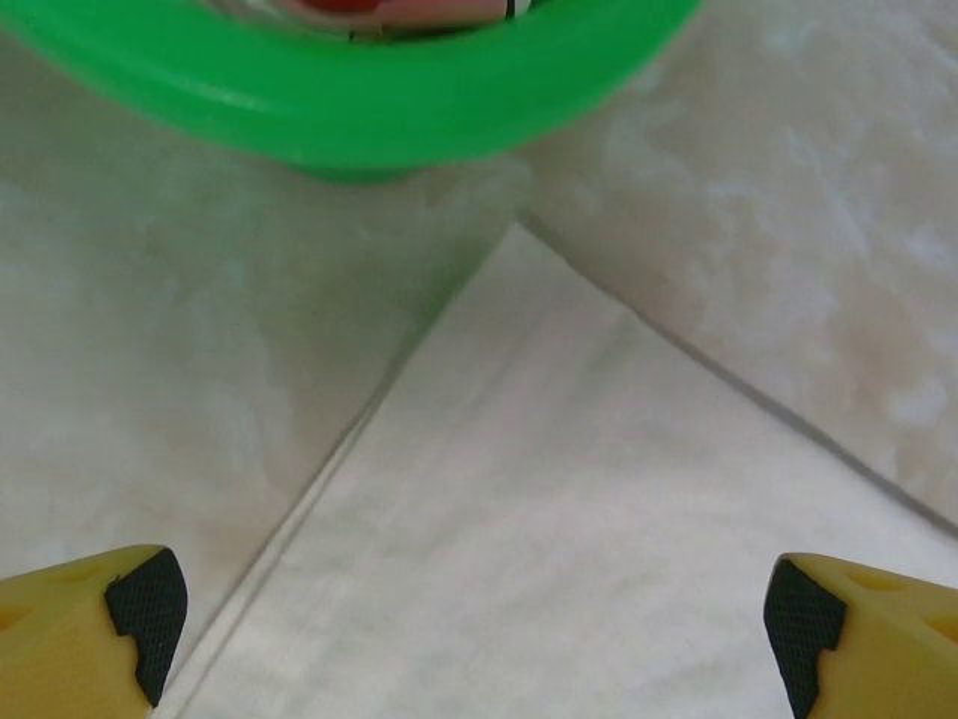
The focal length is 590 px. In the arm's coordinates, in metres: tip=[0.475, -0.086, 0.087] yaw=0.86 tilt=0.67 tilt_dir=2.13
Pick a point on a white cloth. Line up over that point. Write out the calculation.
White cloth: pixel (547, 535)
Going straight down, the gripper lands at: (413, 534)
Error right in the picture ≈ 0.038 m
Error up in the picture ≈ 0.000 m
Picture right, in the arm's axes = (cos(yaw), sin(yaw)) = (cos(0.86), sin(0.86)) = (0.652, 0.758)
Picture up, in the arm's axes = (-sin(yaw), cos(yaw)) = (-0.758, 0.652)
Move = error right × picture right + error up × picture up = 0.038 × (0.652, 0.758) + 0.000 × (-0.758, 0.652) = (0.025, 0.029) m
New position = tip + move = (0.475, -0.086) + (0.025, 0.029) = (0.500, -0.057) m
Length of the move = √(0.025² + 0.029²) = 0.038 m
Lined up before moving (within 0.02 m)? 0.038 ≥ 0.02, so no
